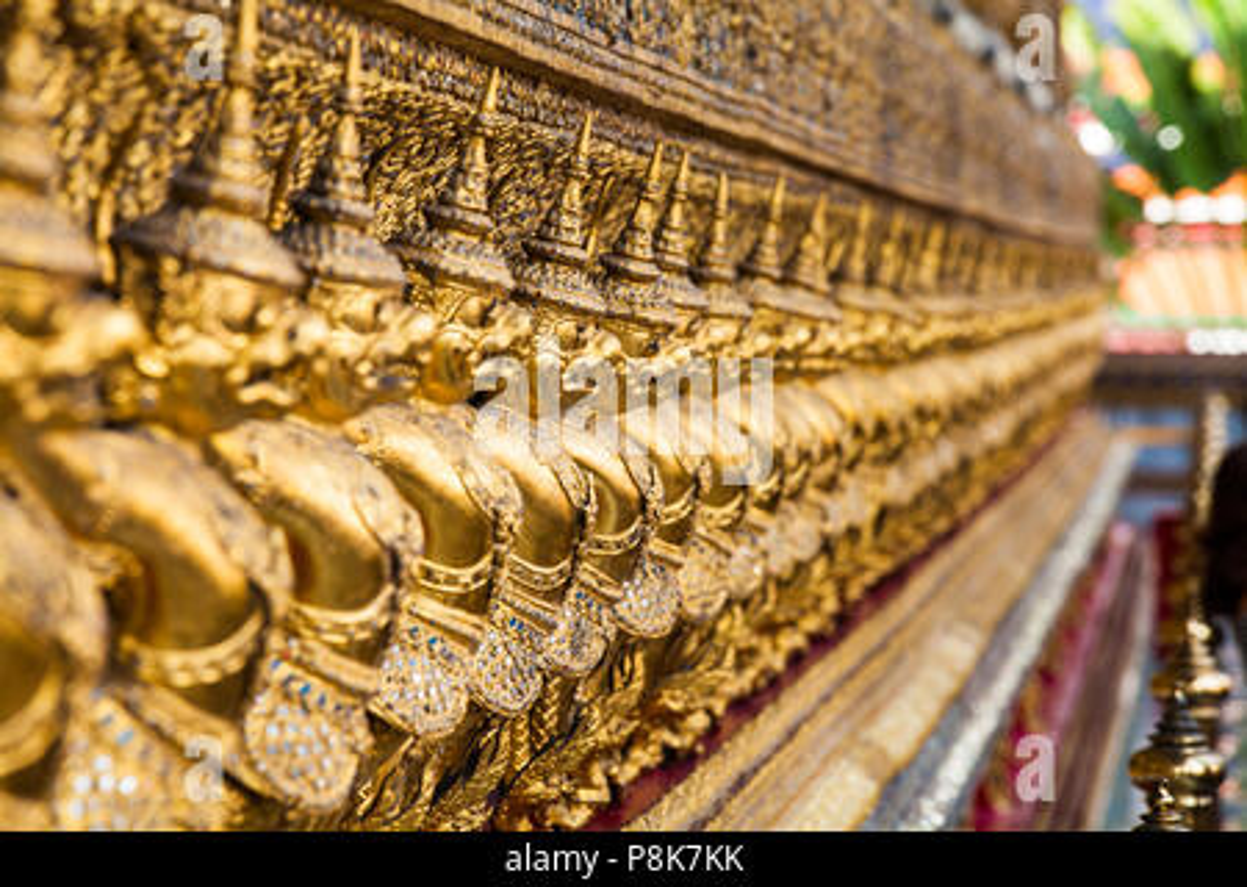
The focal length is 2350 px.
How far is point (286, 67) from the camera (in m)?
1.972
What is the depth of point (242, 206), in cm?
183.6
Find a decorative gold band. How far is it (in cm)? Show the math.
Location: (195, 658)
Endpoints: (131, 669), (259, 644)
Apparent size = √((259 - 131)² + (669 - 644)²) = 130 px
Actual size ≈ 9.9 cm
Distance from the camera = focal length · actual size / apparent size = 2350 · 9.9 / 130 = 179.0 cm
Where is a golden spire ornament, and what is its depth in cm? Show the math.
Location: (342, 206)
Endpoints: (345, 284), (353, 31)
Apparent size = √((353 - 345)² + (284 - 31)²) = 253 px
Actual size ≈ 21.0 cm
Distance from the camera = focal length · actual size / apparent size = 2350 · 21.0 / 253 = 195.1 cm
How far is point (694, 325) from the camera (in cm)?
268.0
